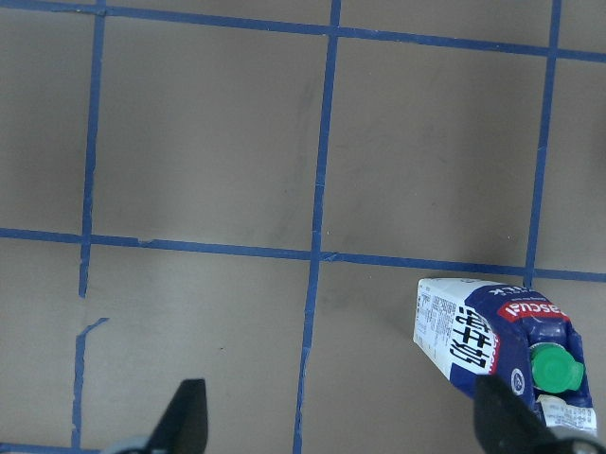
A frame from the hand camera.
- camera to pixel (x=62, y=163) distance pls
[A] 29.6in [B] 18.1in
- [B]
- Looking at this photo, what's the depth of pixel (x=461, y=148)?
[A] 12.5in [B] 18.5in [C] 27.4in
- [B]
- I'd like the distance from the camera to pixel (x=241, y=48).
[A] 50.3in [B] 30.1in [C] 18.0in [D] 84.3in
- [C]
